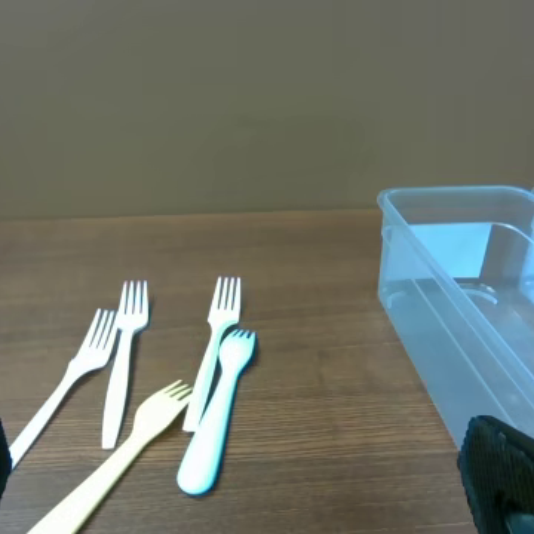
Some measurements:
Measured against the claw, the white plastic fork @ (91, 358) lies left.
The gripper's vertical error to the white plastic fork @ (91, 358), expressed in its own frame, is 6.2 in down.
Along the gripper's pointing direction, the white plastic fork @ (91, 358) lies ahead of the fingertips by 9.3 in.
